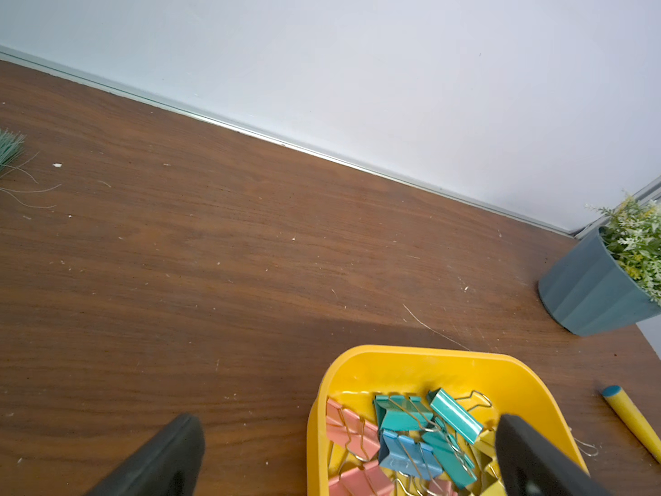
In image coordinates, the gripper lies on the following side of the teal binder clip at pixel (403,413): left.
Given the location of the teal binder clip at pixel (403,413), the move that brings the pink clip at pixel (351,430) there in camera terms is 5 cm right, 0 cm up and 2 cm forward.
